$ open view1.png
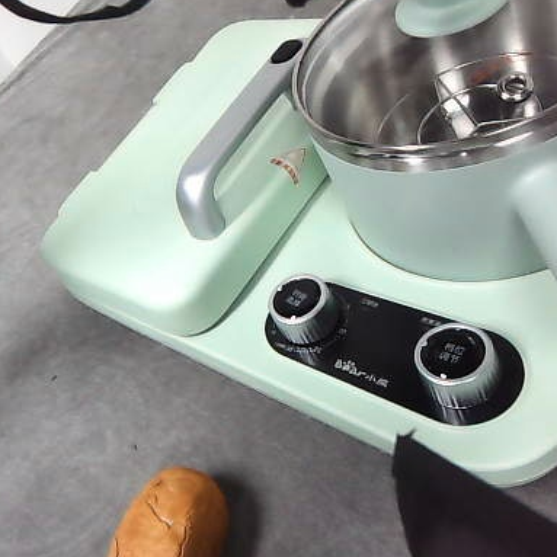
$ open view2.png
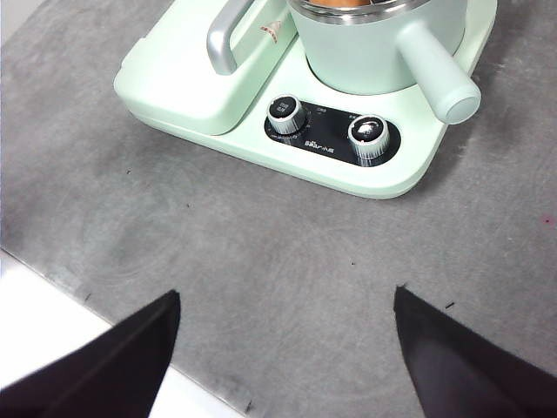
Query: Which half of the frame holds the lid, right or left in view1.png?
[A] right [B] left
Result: [A]
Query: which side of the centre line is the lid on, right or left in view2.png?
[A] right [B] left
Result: [B]
